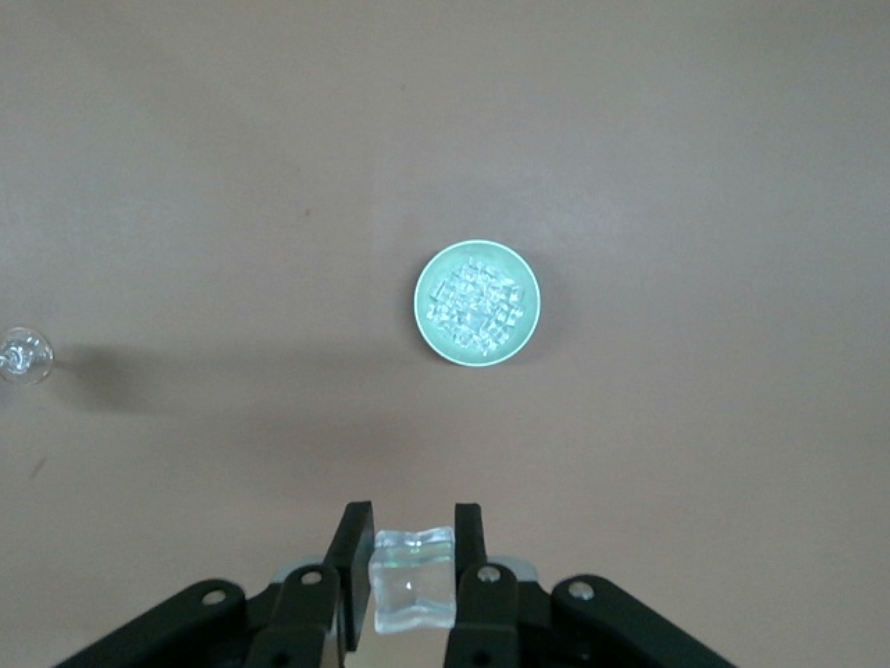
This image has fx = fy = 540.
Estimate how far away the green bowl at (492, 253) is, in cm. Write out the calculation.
Actual size ≈ 14.0 cm
Edge pixels: (477, 240), (477, 366)
Size in the image = 366 - 240 = 126 px
Depth = focal length · actual size / size in the image = 540 · 14.0 / 126 = 60.0 cm
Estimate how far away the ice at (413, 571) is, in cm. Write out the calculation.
Actual size ≈ 2.4 cm
Edge pixels: (411, 533), (416, 626)
Size in the image = √((416 - 411)² + (626 - 533)²) = 93 px
Depth = focal length · actual size / size in the image = 540 · 2.4 / 93 = 13.9 cm
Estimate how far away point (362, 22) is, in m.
0.593
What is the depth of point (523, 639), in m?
0.104
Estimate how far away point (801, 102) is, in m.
0.604
